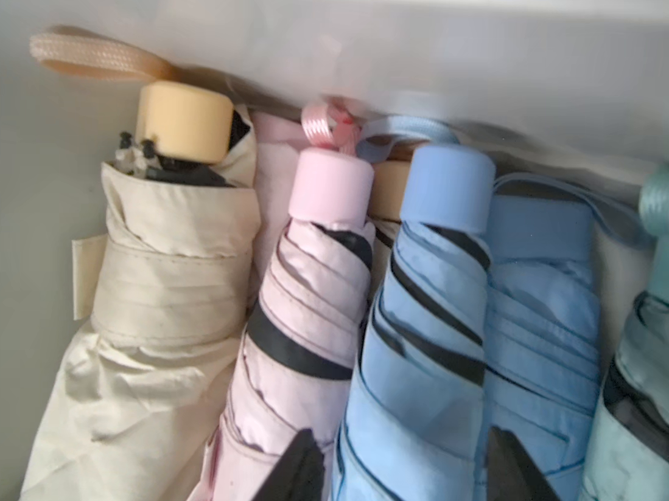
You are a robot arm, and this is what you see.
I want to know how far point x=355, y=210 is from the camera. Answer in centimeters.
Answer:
14.1
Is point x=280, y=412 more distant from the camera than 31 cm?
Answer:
no
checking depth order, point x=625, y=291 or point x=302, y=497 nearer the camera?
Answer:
point x=302, y=497
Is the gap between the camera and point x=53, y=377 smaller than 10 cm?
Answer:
no
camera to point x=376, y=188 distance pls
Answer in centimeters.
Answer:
16.9
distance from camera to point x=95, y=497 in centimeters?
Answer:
15.7
